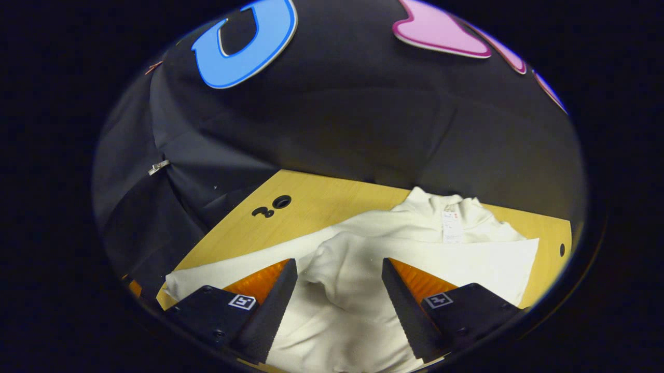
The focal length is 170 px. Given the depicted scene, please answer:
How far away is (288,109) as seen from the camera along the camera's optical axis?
0.913 ft

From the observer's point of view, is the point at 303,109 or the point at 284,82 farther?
the point at 303,109

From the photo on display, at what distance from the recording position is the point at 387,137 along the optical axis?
0.26 meters

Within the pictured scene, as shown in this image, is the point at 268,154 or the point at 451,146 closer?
the point at 451,146

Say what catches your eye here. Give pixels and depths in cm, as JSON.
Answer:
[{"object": "white garment", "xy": [363, 270], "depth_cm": 23.1}, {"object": "tabletop", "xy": [311, 202], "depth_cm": 41.0}]

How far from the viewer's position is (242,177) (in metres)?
0.60

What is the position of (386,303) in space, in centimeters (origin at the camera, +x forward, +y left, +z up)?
(17.8, -7.6, -18.4)

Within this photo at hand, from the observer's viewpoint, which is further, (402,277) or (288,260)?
(288,260)

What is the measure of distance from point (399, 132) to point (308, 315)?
35.1cm

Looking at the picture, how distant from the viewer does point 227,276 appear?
247 mm

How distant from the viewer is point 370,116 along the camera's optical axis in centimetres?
23.6

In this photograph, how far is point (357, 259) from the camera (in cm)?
25.3

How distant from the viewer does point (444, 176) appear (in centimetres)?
27.7

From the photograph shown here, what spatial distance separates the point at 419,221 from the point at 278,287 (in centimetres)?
27.2

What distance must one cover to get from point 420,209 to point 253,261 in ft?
1.17

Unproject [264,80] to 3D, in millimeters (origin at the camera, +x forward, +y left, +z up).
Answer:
(216, 122, 223)

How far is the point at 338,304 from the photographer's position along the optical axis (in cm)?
18.9

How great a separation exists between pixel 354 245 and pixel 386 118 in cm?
24.6
